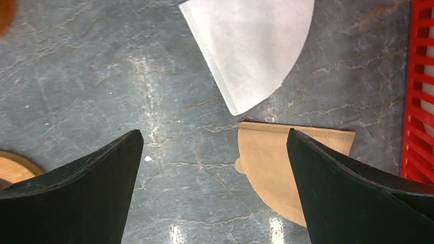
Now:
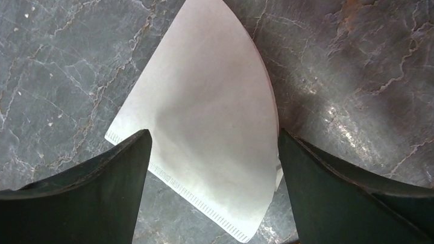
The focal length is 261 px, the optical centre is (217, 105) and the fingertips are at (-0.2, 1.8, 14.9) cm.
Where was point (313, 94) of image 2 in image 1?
[320, 48]
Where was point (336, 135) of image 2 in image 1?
[316, 77]
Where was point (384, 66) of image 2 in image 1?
[362, 57]
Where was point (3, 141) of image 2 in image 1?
out of view
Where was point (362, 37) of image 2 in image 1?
[363, 35]
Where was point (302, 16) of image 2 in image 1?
[345, 3]
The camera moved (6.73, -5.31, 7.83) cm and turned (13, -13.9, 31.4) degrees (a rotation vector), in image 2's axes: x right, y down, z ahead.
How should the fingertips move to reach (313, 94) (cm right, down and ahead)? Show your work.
Same point in image 1: (320, 48)
Lens distortion: small
Corrected for the turn = (320, 48) rotated by (-13, 13.9, -31.4) degrees = (357, 37)
Shift in y = 37 − 94 = -57 px
Pixels from centre = 37 − 105 = -68 px
Depth = (focal length × move down − pixels from centre × move ahead) ÷ shift = (261 × (-5.31) − (-68) × 7.83) ÷ (-57) = (-1385.91 − (-532.44)) ÷ (-57) = -853.47 ÷ (-57) = 15.0 cm
Right of the camera = (x − centre x) × depth ÷ focal length = (313 − 217) × 15.0 ÷ 261 = 5.5 cm
Down from the camera = (y − centre y) × depth ÷ focal length = (94 − 105) × 15.0 ÷ 261 = -0.6 cm
Offset = (right, down, depth) − fingertips = (5.5, -0.6, 15.0) − (-0.2, 1.8, 14.9) = (5.7, -2.4, 0.1) cm
Would closing now pinch that exact spot? no
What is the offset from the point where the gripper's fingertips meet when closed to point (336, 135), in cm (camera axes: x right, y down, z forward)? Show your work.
Same point in image 1: (316, 77)
Lens distortion: small
Corrected for the turn = (316, 77) rotated by (-13, 13.9, -31.4) degrees = (374, 63)
Shift in y = 63 − 135 = -72 px
Pixels from centre = 63 − 105 = -42 px
Depth = (focal length × move down − pixels from centre × move ahead) ÷ shift = (261 × (-5.31) − (-42) × 7.83) ÷ (-72) = (-1385.91 − (-328.86)) ÷ (-72) = -1057.05 ÷ (-72) = 14.7 cm
Right of the camera = (x − centre x) × depth ÷ focal length = (336 − 217) × 14.7 ÷ 261 = 6.7 cm
Down from the camera = (y − centre y) × depth ÷ focal length = (135 − 105) × 14.7 ÷ 261 = 1.7 cm
Offset = (right, down, depth) − fingertips = (6.7, 1.7, 14.7) − (-0.2, 1.8, 14.9) = (6.9, -0.1, -0.2) cm
Would closing now pinch that exact spot? no
